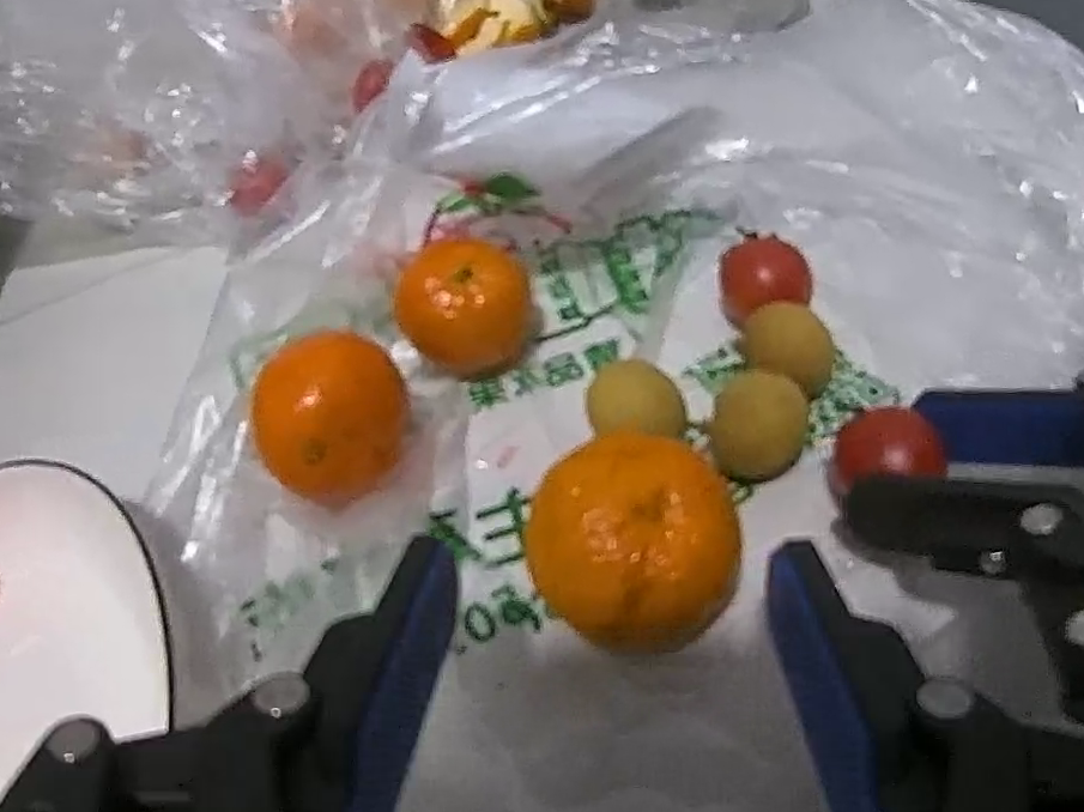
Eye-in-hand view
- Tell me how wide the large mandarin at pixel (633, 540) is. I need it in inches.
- ~1.7 in
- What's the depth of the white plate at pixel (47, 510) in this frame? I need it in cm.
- ~17.0 cm
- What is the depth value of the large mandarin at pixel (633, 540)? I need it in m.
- ~0.135 m
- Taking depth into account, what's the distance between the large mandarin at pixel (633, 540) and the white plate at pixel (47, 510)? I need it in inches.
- ~6.9 in
